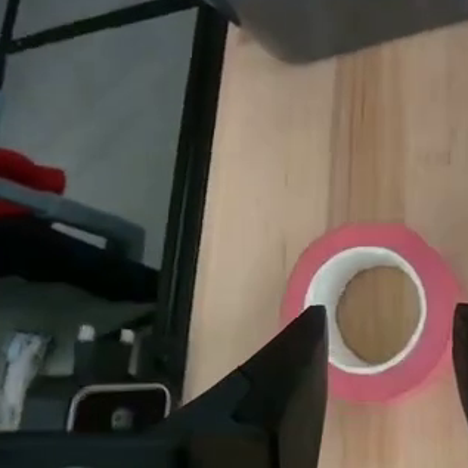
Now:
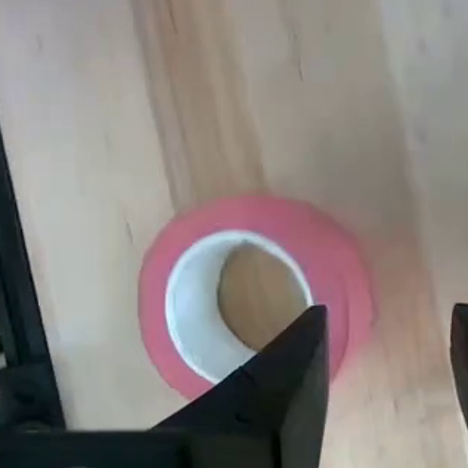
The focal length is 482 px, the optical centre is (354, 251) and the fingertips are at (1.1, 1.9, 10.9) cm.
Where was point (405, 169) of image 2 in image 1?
out of view
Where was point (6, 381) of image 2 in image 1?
[149, 347]
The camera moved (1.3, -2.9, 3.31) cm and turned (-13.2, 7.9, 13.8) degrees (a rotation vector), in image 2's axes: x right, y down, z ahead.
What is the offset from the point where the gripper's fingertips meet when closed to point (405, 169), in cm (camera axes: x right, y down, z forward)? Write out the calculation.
Same point in image 1: out of view, so can't triangulate
Depth by eye: about 13.2 cm
Right of the camera = (x - centre x) * depth / focal length = (405 - 354) * 13.2 / 482 = 1.4 cm
Down from the camera = (y - centre y) * depth / focal length = (169 - 251) * 13.2 / 482 = -2.2 cm
Offset = (right, down, depth) - fingertips = (1.4, -2.2, 13.2) - (1.1, 1.9, 10.9) = (0.3, -4.1, 2.3) cm
Between the fingers? no
